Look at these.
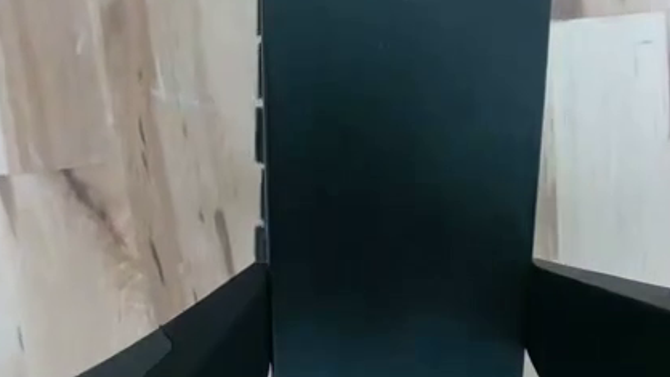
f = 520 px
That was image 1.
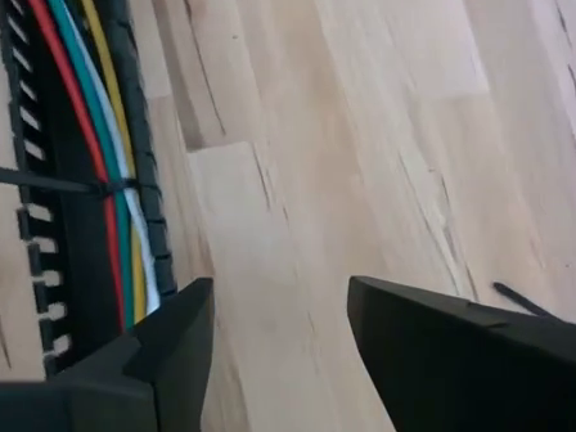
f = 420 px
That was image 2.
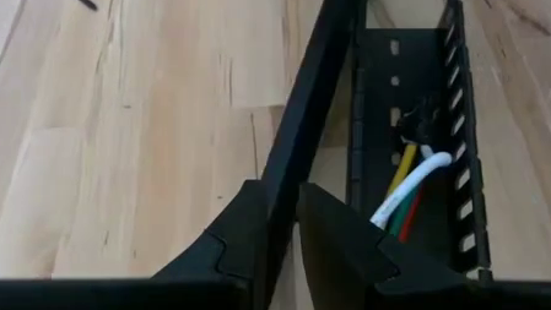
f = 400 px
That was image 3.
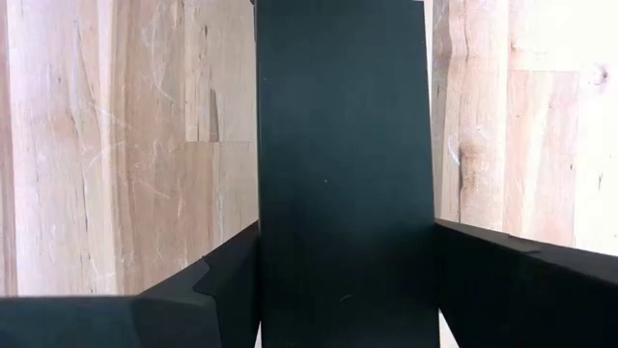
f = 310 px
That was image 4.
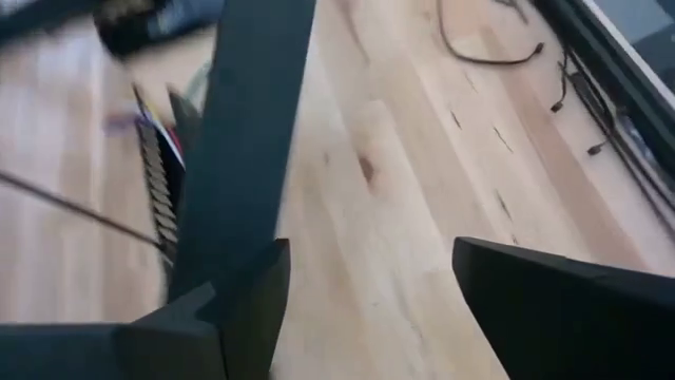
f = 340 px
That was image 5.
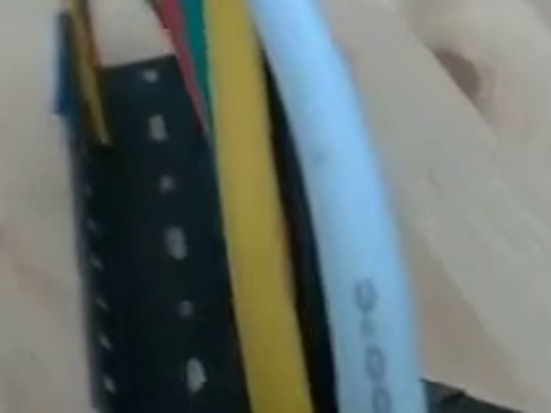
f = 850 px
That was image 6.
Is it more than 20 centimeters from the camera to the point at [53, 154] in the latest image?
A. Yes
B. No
A. Yes

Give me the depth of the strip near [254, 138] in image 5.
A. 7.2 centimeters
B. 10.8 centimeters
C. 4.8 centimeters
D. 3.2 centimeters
B. 10.8 centimeters

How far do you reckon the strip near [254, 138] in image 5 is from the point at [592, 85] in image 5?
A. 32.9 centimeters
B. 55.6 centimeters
A. 32.9 centimeters

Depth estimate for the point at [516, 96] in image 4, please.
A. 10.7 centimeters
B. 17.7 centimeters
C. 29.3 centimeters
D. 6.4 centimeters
B. 17.7 centimeters

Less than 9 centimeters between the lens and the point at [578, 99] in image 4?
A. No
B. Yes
A. No

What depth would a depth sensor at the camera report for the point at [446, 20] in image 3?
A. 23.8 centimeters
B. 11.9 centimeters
A. 23.8 centimeters

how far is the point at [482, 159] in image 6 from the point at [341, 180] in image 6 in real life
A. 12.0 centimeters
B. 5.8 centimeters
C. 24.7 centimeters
C. 24.7 centimeters

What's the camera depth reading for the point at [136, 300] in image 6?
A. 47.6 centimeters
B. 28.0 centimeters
B. 28.0 centimeters

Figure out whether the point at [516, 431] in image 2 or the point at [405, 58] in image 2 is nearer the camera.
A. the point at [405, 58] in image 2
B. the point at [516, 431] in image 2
B. the point at [516, 431] in image 2

